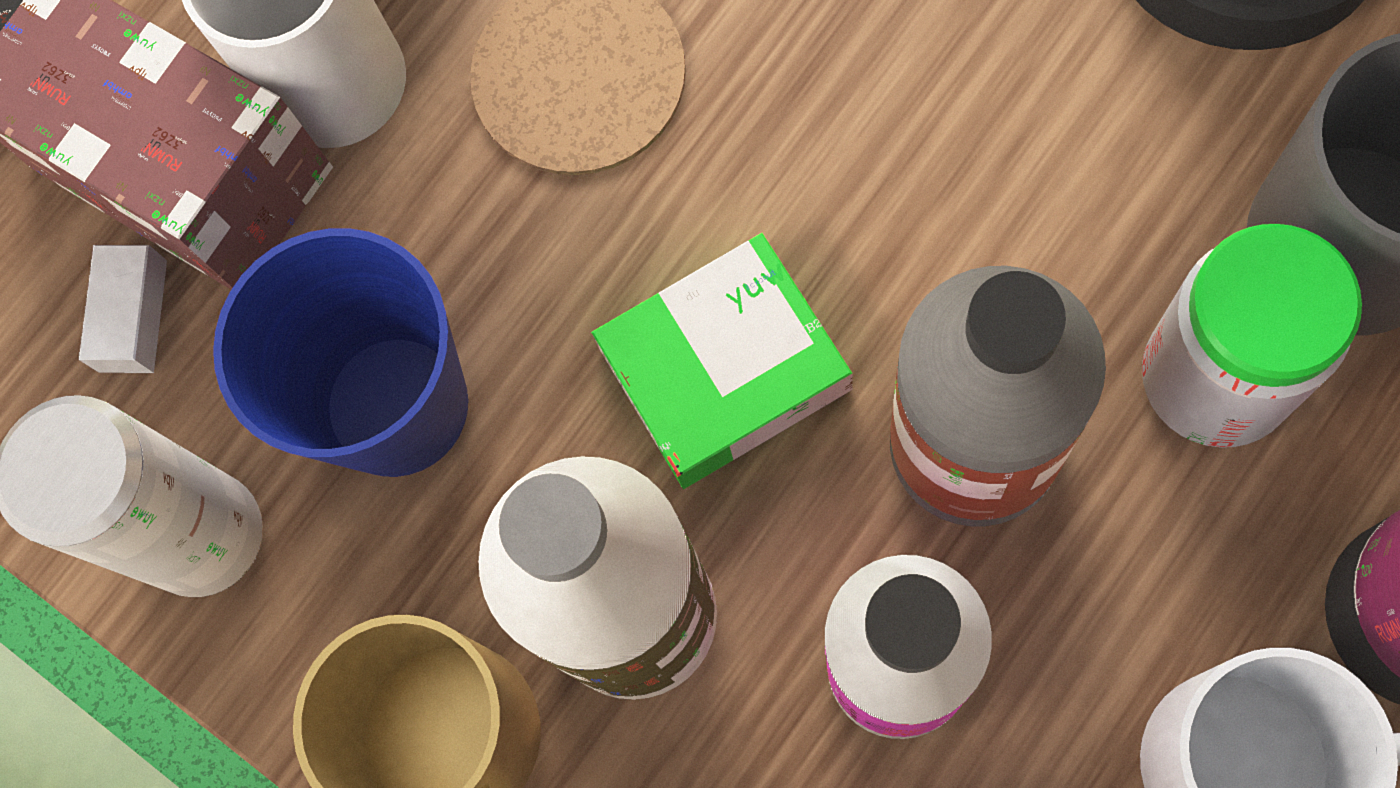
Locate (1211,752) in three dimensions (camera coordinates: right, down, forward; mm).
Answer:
(196, 137, 652)

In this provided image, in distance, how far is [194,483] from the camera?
632mm

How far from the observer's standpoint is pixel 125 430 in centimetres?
58.5

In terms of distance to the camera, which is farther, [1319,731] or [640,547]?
[1319,731]

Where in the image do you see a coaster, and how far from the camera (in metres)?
[577,81], 0.745 metres

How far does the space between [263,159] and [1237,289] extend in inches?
15.07

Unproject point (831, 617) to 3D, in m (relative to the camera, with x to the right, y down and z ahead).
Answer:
(0.045, 0.076, 0.579)

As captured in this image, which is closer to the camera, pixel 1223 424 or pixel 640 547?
pixel 640 547

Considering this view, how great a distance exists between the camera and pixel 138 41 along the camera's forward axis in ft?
2.259

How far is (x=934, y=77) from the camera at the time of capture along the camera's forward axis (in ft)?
2.417

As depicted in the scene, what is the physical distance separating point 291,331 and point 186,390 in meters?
0.082

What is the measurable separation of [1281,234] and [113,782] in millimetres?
1103

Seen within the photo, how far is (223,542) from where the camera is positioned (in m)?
0.665

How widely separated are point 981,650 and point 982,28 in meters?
0.301

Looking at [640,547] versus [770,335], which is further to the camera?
[770,335]

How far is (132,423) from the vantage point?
1.938ft

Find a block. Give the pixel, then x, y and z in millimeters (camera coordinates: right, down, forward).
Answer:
(123,309), at (-243, -36, 716)

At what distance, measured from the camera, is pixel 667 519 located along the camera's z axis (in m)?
0.546

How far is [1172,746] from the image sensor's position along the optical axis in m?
0.593
